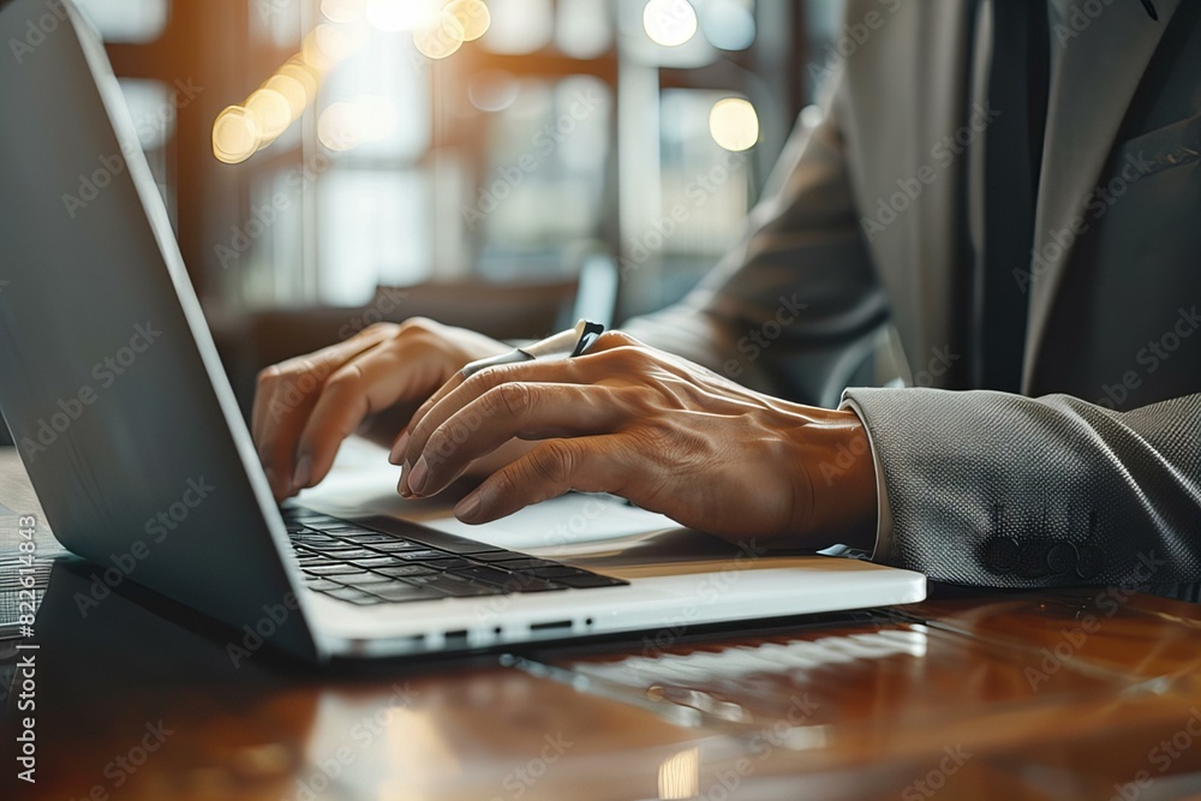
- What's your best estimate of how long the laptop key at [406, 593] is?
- Roughly 22 mm
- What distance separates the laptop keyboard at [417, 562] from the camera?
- Roughly 564 mm
